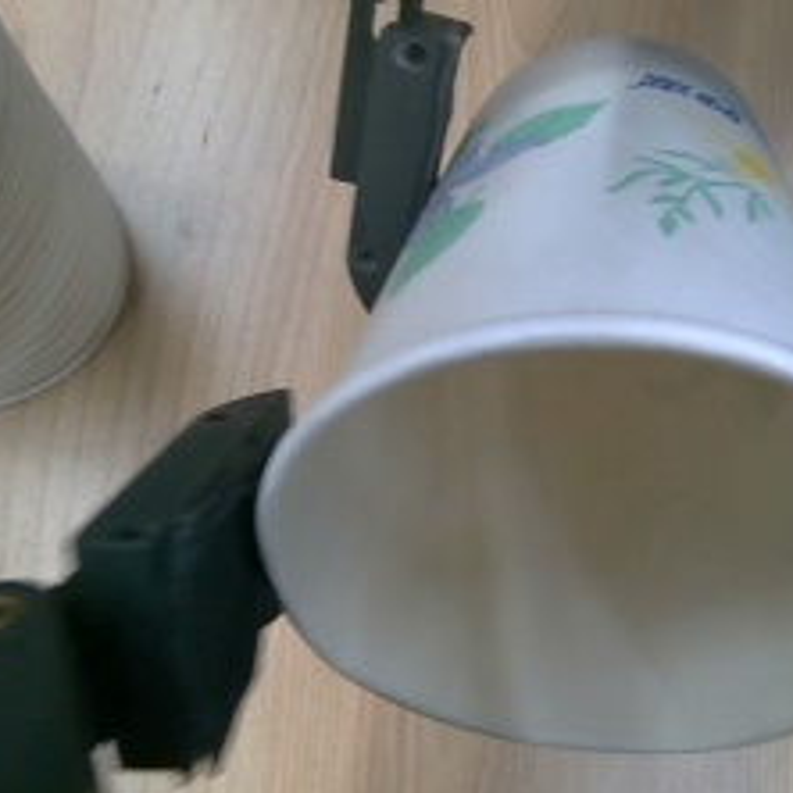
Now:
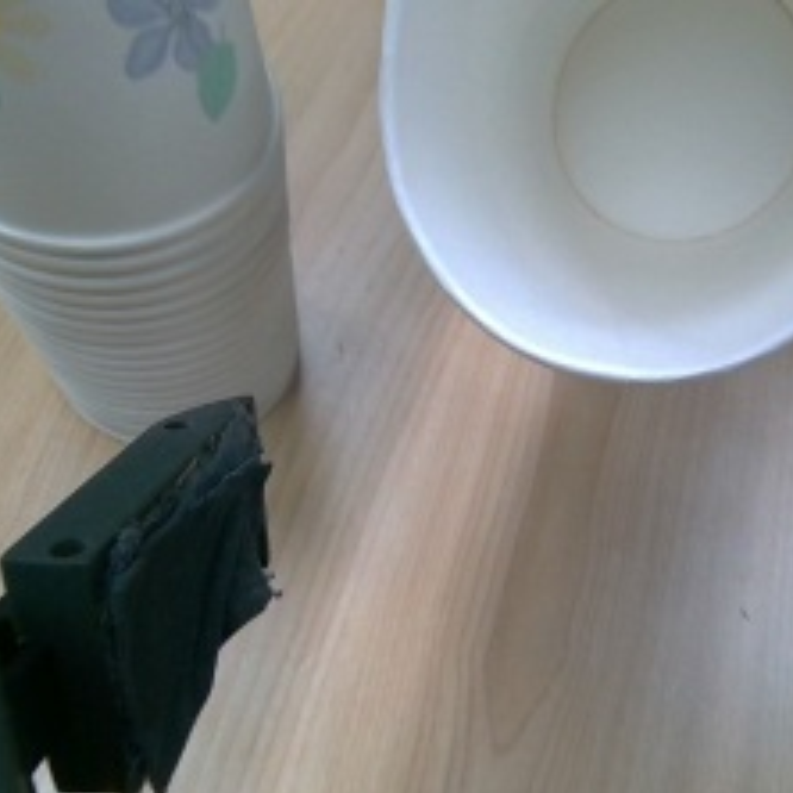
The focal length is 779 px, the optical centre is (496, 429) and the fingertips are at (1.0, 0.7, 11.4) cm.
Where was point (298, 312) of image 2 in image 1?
[116, 196]
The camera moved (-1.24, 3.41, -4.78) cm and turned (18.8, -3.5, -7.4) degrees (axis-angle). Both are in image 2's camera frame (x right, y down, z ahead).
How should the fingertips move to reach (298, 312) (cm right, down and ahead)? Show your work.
Match in image 1: (116, 196)
Lens distortion: small
With the camera's turn undone = (116, 196) rotated by (-18.8, 3.5, 7.4) degrees = (205, 420)
Parallax in y = 420 - 312 = 108 px
Pixels from centre = 420 - 429 = -9 px
Depth = (focal length × move down - pixels from centre × move ahead) / parallax = (779 × 3.41 - (-9) × (-4.78)) / 108 = (2656.39 - 43.02) / 108 = 2613.37 / 108 = 24.2 cm
Right of the camera = (x - centre x) × depth / focal length = (298 - 496) × 24.2 / 779 = -6.2 cm
Down from the camera = (y - centre y) × depth / focal length = (312 - 429) × 24.2 / 779 = -3.6 cm
Offset = (right, down, depth) - fingertips = (-6.2, -3.6, 24.2) - (1.0, 0.7, 11.4) = (-7.2, -4.3, 12.8) cm
Between the fingers? no
